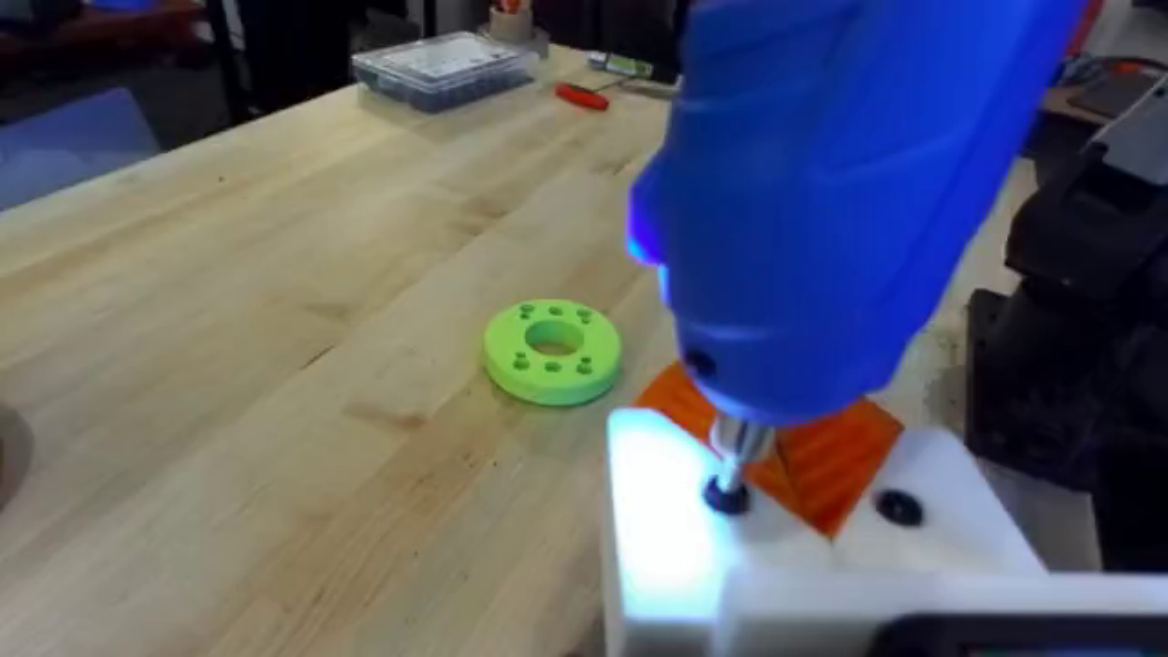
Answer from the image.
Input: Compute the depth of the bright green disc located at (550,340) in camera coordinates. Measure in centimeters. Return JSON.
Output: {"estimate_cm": 44.0}
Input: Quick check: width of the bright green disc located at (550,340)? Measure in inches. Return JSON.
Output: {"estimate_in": 3.3}
